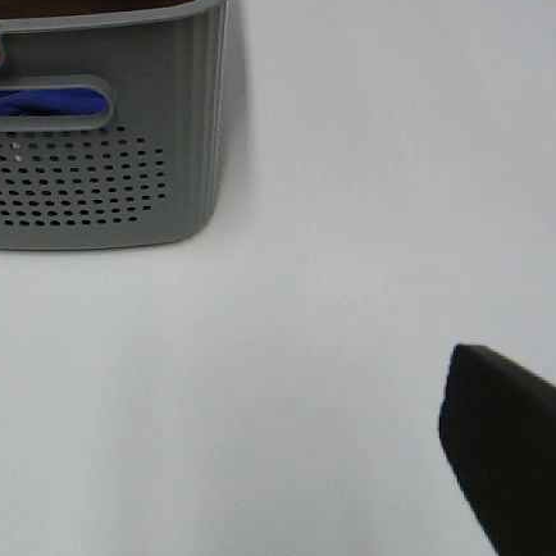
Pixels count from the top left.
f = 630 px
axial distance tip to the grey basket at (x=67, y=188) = 28 centimeters
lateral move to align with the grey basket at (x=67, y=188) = left: 7 centimeters
